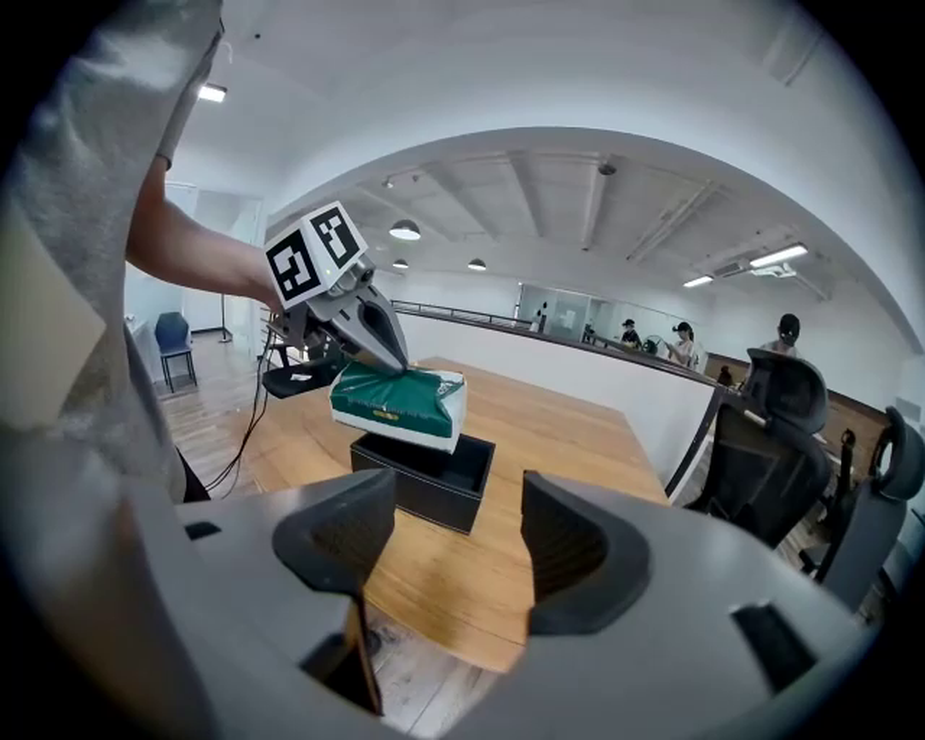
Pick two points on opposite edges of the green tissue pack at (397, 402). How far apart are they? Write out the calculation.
Real size ≈ 7.7 cm
Edges: (390, 438), (403, 373)
Size in the image = sqrt((403 - 390)^2 + (438 - 373)^2) = 66 px
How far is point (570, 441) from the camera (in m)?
0.594
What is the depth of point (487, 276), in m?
6.339
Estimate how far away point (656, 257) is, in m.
4.367
